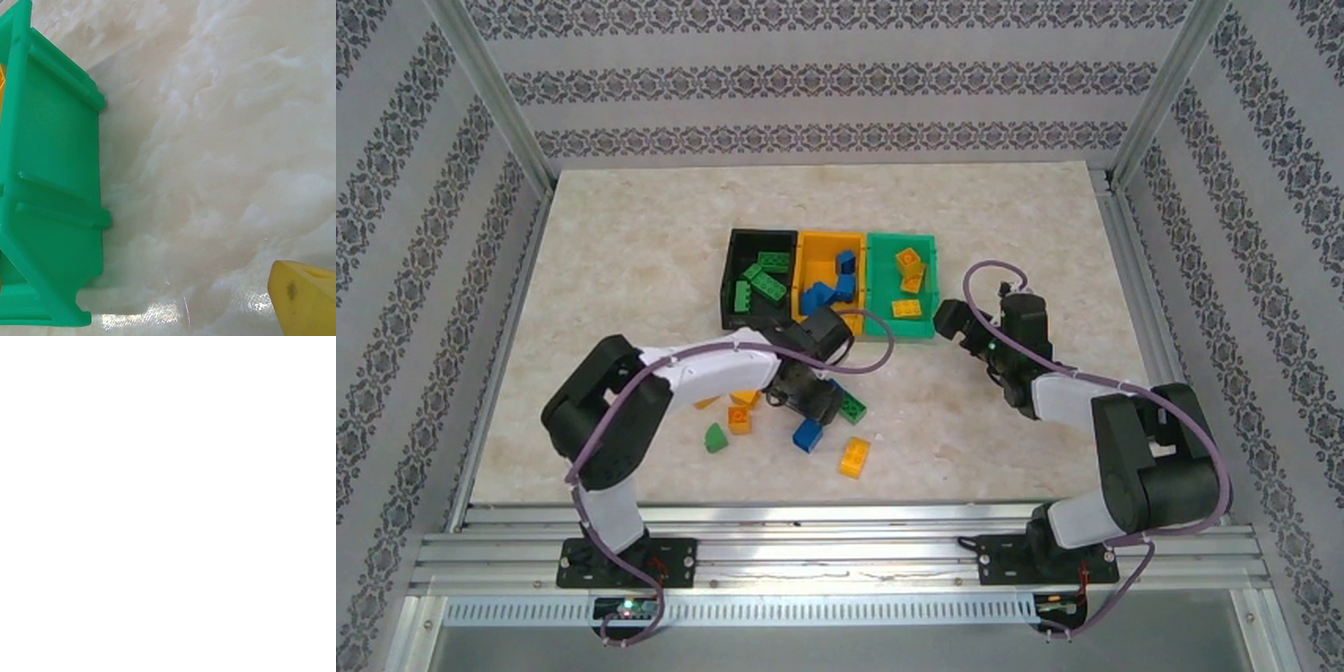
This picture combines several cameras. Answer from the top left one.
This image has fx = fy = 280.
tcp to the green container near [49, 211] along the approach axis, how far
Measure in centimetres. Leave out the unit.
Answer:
4.0
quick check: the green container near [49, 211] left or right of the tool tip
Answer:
left
